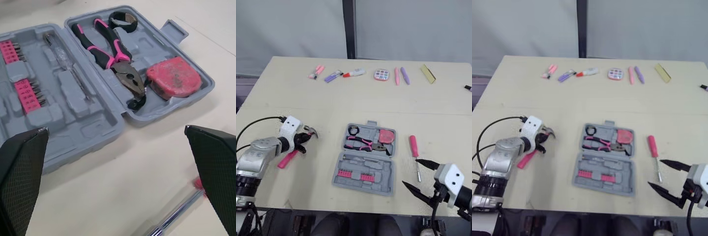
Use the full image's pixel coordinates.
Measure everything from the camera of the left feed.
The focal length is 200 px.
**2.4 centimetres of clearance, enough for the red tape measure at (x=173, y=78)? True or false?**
False

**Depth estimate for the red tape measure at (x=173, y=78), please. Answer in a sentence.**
In this image, the depth of the red tape measure at (x=173, y=78) is roughly 0.240 metres.

